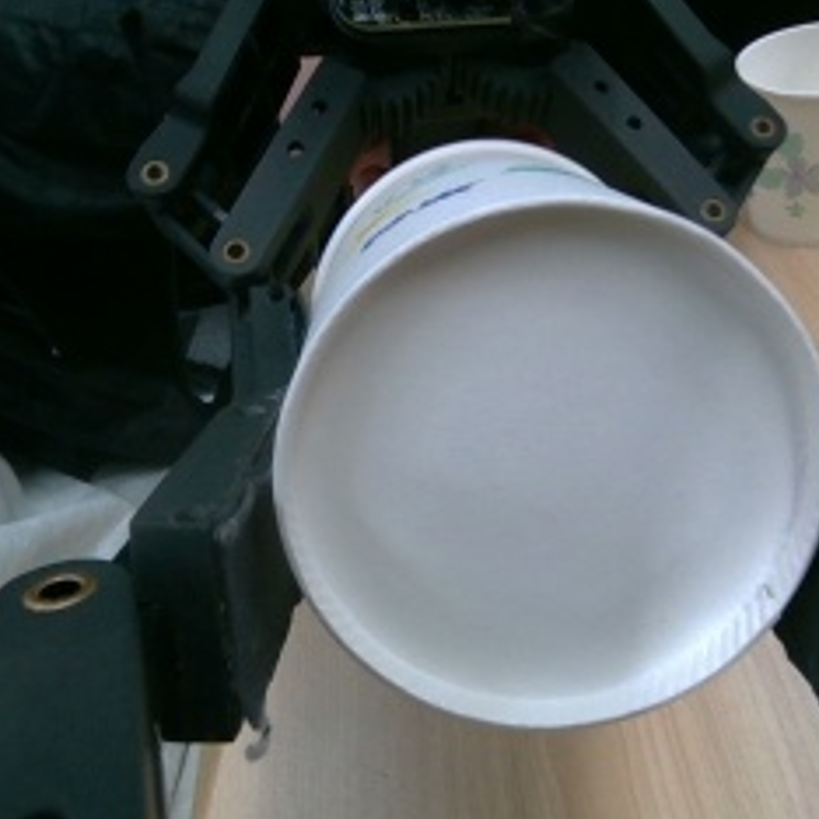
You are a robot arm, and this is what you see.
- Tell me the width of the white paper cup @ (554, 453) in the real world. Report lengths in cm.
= 5.5
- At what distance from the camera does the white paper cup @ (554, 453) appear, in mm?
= 78
